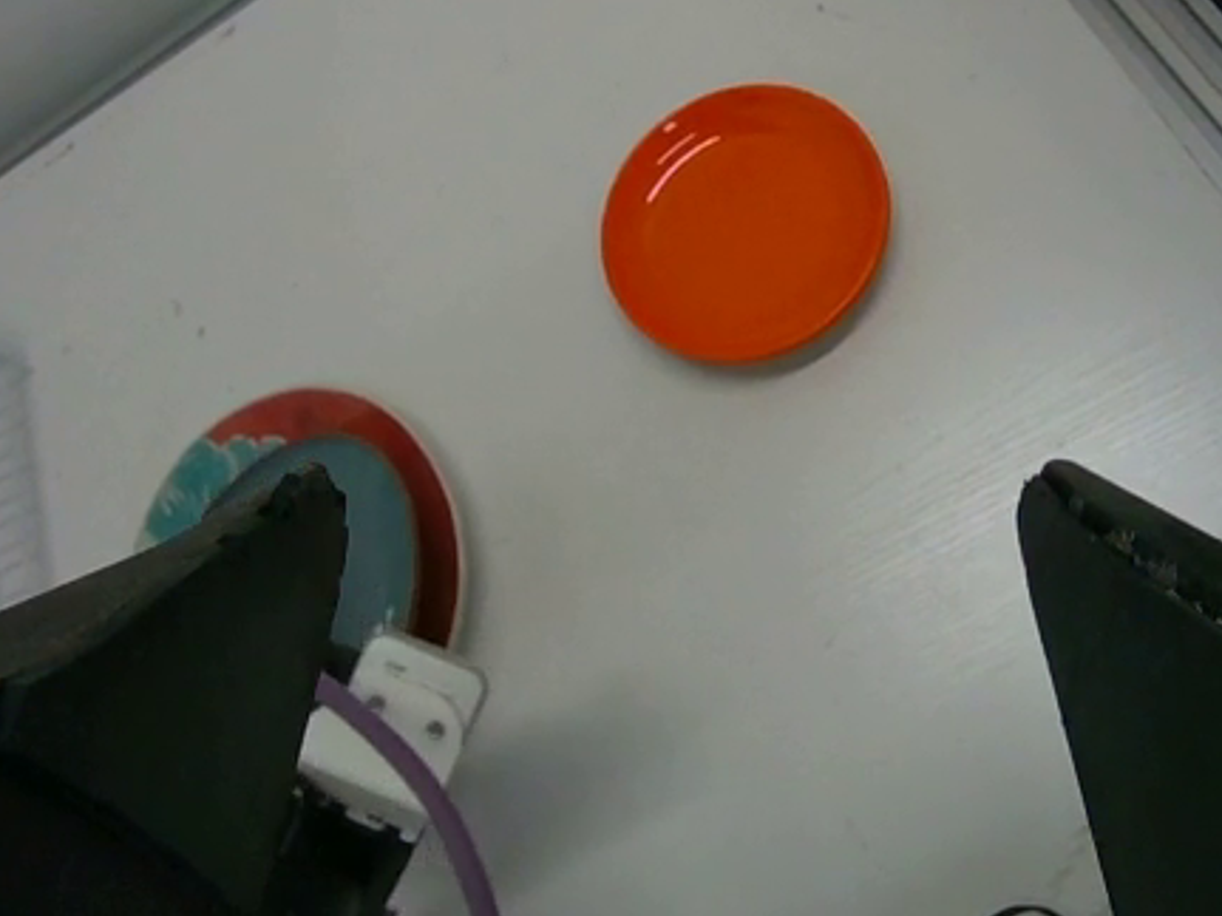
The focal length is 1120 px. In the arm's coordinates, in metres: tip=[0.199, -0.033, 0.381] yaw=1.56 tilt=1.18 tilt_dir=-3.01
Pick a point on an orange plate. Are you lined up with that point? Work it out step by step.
Orange plate: at (749, 211)
Spot straight below the gripper: (967, 617)
Gap right in the picture: about -0.092 m
Gap up in the picture: about 0.205 m
Picture right, in the arm's axes = (cos(yaw), sin(yaw)) = (cos(1.56), sin(1.56)) = (0.011, 1.000)
Picture up, in the arm's axes = (-sin(yaw), cos(yaw)) = (-1.000, 0.011)
Move = gap right * picture right + gap up * picture up = -0.092 * (0.011, 1.000) + 0.205 * (-1.000, 0.011) = (-0.206, -0.090) m
Goal = tip + move = (0.199, -0.033) + (-0.206, -0.090) = (-0.007, -0.123) m
Length of the move = sqrt((-0.206)^2 + (-0.090)^2) = 0.225 m
Lined up (within 0.02 m)? 0.225 >= 0.02, so no
